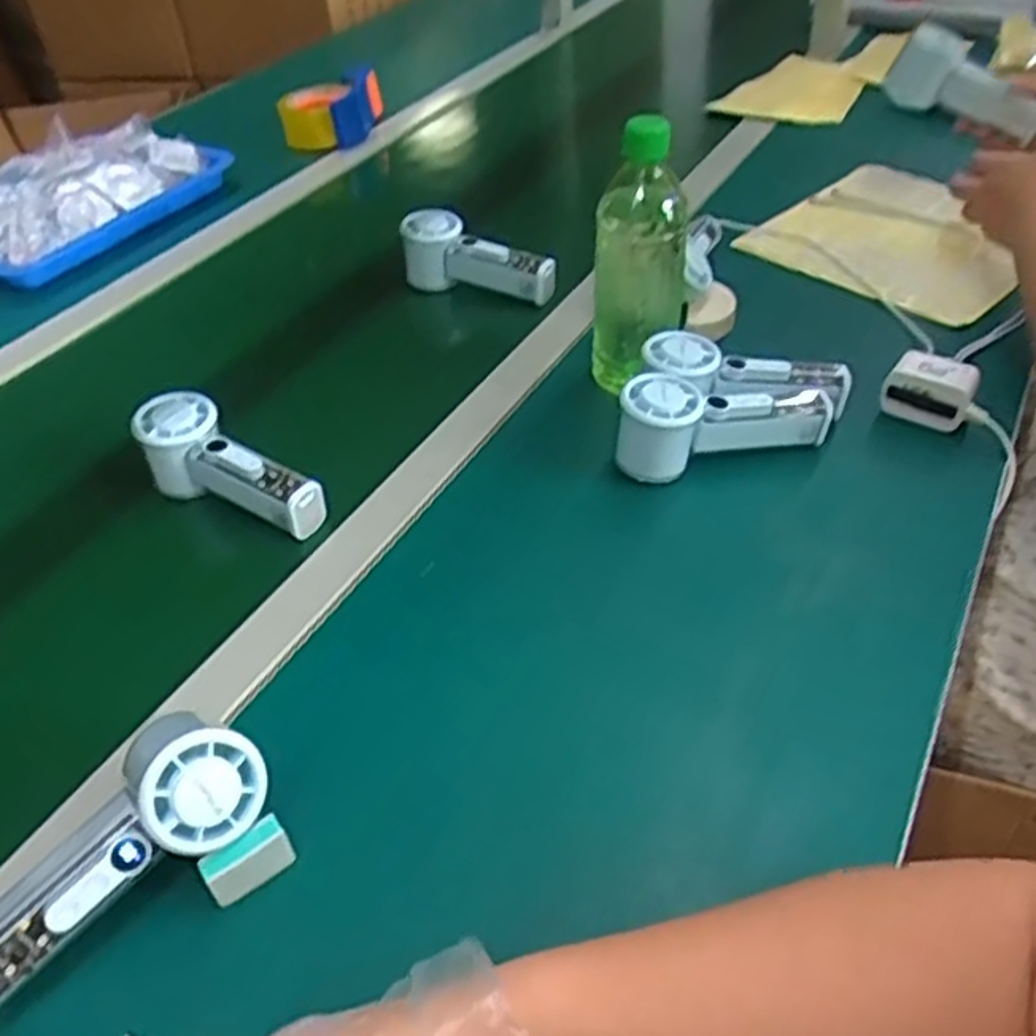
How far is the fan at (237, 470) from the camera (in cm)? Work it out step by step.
Edge pixels: (137, 408), (307, 540)
True span ~ 15.2 cm
Apparent span = sqrt((307 - 137)**2 + (540 - 408)**2) = 215 px
Focal length ~ 920 px
Depth = focal length * true span / apparent span = 920 * 15.2 / 215 = 65.0 cm
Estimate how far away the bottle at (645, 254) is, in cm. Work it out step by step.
Edge pixels: (643, 113), (635, 376)
True span ~ 19.8 cm
Apparent span = sqrt((643 - 635)**2 + (376 - 113)**2) = 263 px
Depth = focal length * true span / apparent span = 920 * 19.8 / 263 = 69.3 cm
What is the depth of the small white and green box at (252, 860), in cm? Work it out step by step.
Edge pixels: (206, 888), (287, 834)
True span ~ 4.7 cm
Apparent span = sqrt((287 - 206)**2 + (888 - 834)**2) = 97 px
Depth = focal length * true span / apparent span = 920 * 4.7 / 97 = 44.6 cm
